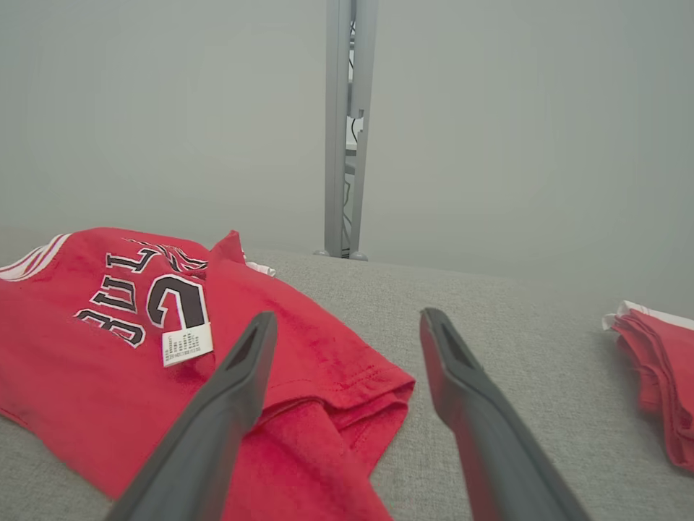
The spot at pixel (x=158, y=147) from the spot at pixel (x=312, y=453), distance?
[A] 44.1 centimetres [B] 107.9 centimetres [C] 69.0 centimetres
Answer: C
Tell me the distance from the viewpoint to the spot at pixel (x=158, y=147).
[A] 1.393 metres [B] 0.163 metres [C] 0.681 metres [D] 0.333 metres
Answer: C
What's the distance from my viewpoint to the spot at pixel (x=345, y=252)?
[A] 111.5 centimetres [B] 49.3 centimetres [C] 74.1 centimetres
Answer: C
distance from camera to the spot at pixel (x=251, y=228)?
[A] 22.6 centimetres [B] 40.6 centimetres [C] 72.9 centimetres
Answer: C
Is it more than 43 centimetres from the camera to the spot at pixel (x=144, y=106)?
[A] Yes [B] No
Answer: A
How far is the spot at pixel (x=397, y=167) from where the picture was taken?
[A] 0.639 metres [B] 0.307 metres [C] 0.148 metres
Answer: A
